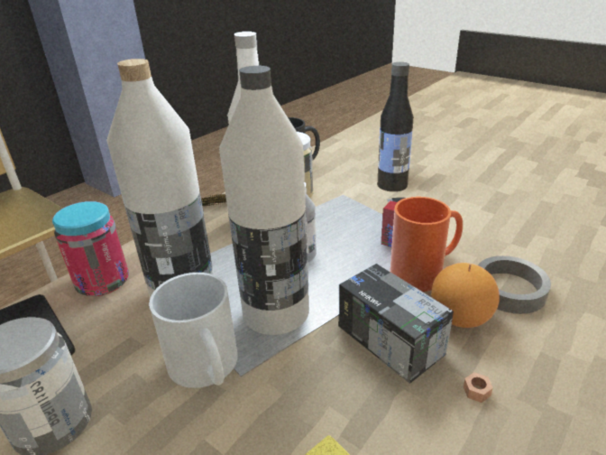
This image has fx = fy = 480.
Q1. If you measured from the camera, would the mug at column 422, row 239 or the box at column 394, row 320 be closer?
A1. The box

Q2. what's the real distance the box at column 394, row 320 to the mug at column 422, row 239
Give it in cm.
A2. Approx. 13.9 centimetres

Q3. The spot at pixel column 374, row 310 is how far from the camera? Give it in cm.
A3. Approx. 52.5 centimetres

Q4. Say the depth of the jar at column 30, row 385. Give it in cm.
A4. Approx. 42.5 centimetres

